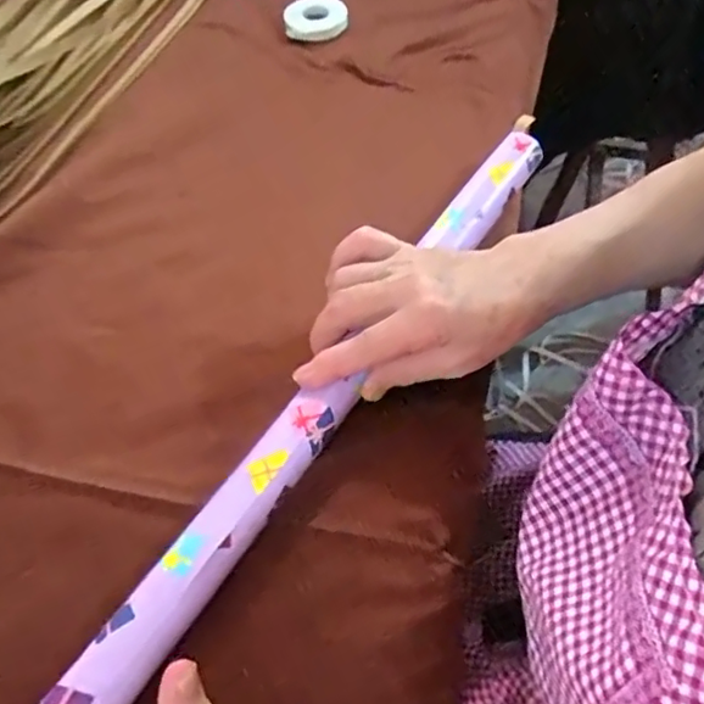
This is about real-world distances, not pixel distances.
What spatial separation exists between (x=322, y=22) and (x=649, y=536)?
534 mm

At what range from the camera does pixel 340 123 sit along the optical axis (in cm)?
54.8

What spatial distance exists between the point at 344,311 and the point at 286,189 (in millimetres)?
171

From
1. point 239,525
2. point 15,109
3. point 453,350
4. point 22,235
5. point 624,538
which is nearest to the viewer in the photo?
point 624,538

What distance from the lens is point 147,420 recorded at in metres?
0.425

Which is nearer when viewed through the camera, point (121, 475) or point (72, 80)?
point (121, 475)

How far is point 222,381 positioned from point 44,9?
435 mm

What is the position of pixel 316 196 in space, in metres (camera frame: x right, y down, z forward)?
(-0.027, -0.117, 0.524)

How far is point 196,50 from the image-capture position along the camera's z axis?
610 millimetres

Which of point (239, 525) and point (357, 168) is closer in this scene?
point (239, 525)

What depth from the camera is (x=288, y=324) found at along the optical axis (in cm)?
47.1

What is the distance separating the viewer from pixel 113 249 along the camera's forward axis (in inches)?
19.71

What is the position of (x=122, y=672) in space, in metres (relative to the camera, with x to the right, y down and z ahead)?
(-0.101, 0.141, 0.313)

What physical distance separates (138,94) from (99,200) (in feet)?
0.423

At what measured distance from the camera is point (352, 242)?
40.3 centimetres

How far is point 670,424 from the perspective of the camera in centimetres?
28.1

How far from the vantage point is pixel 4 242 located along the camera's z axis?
500 mm

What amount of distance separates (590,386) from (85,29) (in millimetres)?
563

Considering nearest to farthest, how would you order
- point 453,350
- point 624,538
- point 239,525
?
point 624,538, point 239,525, point 453,350

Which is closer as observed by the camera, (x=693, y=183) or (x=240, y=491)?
(x=240, y=491)

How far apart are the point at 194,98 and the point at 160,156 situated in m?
0.080

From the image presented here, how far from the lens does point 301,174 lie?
527 millimetres

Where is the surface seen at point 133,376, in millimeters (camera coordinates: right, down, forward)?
(-138, 16, 446)
